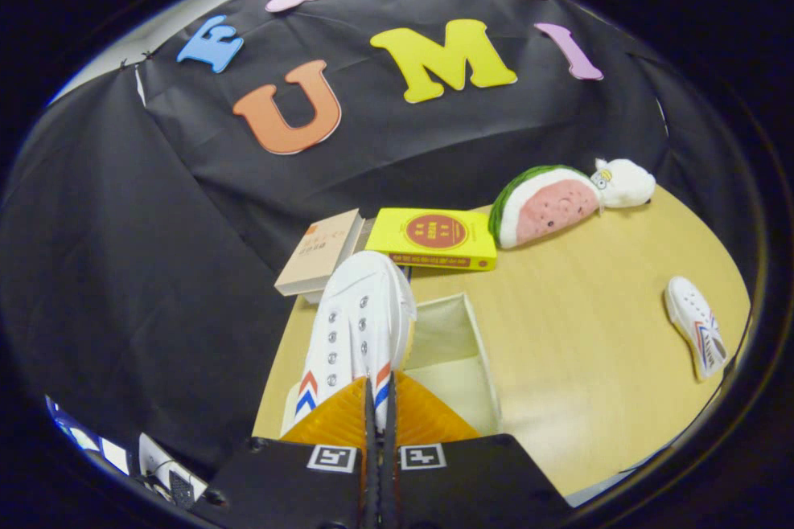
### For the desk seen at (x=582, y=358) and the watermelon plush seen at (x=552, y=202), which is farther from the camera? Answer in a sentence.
Out of the desk seen at (x=582, y=358) and the watermelon plush seen at (x=552, y=202), the one further from the camera is the watermelon plush.

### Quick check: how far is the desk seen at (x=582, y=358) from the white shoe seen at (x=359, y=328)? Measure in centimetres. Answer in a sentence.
The desk seen at (x=582, y=358) and the white shoe seen at (x=359, y=328) are 35.8 cm apart.

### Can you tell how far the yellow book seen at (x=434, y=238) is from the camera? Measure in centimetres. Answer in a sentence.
Looking through the camera, the yellow book seen at (x=434, y=238) is about 51.5 cm away.

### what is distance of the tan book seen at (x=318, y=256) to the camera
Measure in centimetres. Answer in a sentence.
The tan book seen at (x=318, y=256) lies at roughly 55.1 cm from the camera.

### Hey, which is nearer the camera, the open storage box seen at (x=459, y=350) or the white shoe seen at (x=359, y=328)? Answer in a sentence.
Of the open storage box seen at (x=459, y=350) and the white shoe seen at (x=359, y=328), the lower depth value goes to the white shoe.

